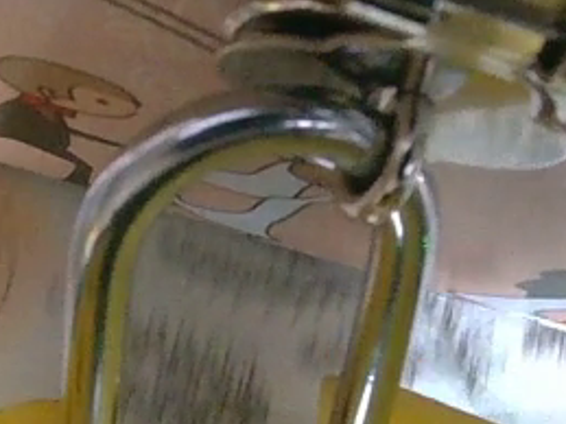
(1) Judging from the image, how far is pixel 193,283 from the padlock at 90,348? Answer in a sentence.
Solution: From pixel 193,283 to the padlock at 90,348 it is 41 millimetres.
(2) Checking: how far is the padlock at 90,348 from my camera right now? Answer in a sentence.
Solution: The camera sees the padlock at 90,348 at a depth of 67 millimetres.
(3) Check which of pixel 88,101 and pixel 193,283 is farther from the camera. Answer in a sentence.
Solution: Of pixel 88,101 and pixel 193,283, the more remote from the camera is pixel 193,283.
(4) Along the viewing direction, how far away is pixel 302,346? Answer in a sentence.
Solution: The camera depth at pixel 302,346 is 111 millimetres.
